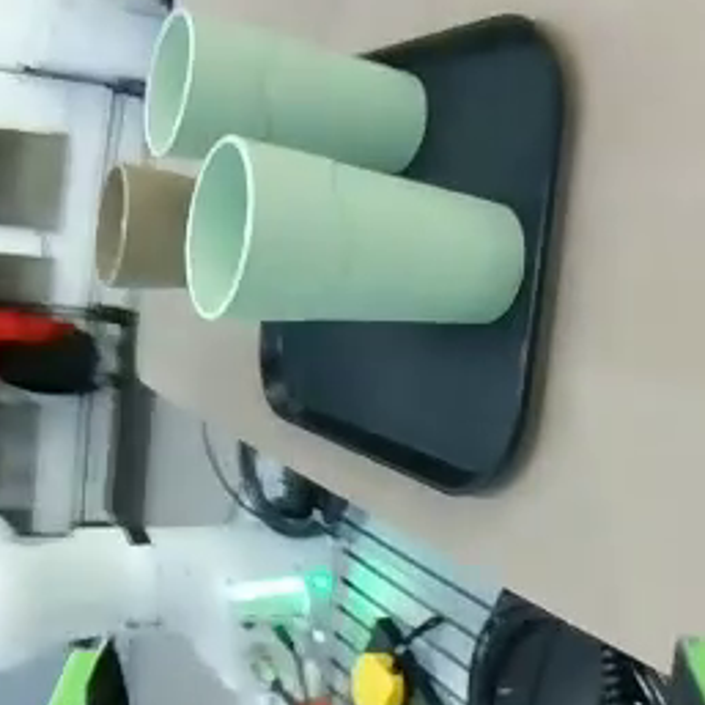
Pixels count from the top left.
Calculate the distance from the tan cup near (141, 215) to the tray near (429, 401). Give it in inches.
Around 8.6 inches.
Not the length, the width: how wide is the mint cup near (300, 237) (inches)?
Around 2.8 inches.
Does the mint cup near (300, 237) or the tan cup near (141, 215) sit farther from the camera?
The tan cup.
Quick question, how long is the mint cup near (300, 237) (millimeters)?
Around 171 millimeters.
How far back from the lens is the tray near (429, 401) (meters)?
Around 0.581 meters.
